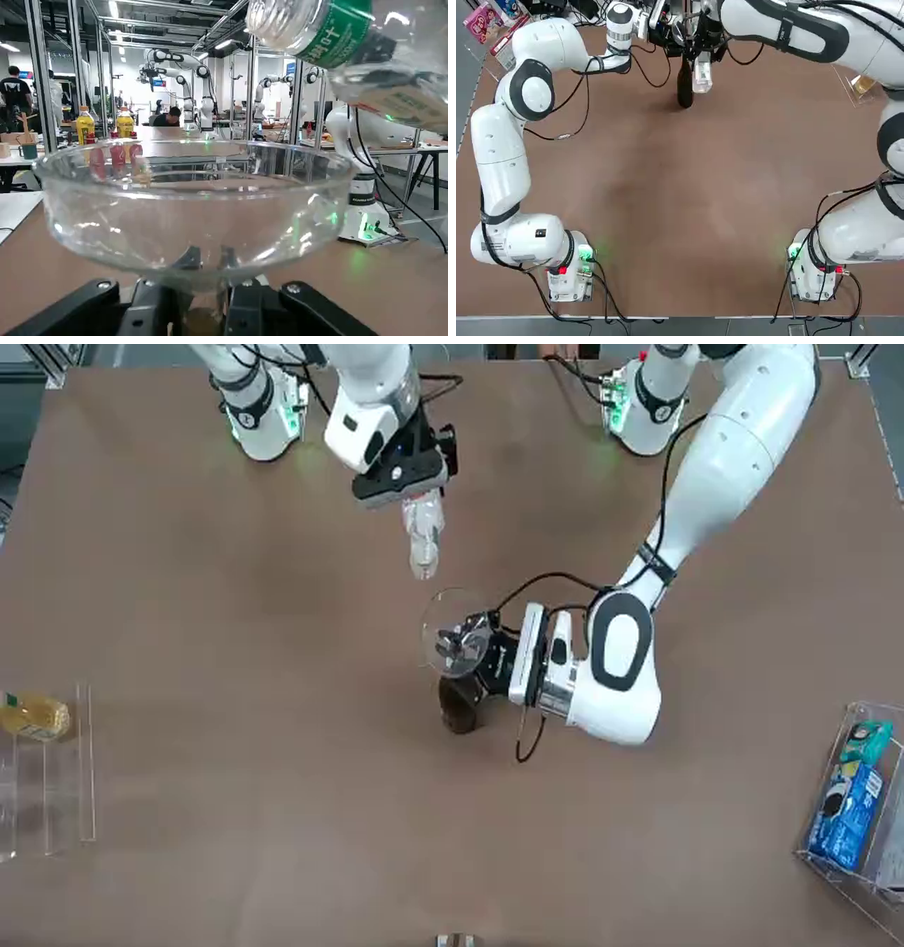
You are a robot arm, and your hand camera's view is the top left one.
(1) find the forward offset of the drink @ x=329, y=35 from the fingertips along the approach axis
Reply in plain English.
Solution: It's 5.2 inches.
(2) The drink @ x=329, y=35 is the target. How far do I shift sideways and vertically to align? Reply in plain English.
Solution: 4.2 inches to the right and 6.7 inches up, roughly.
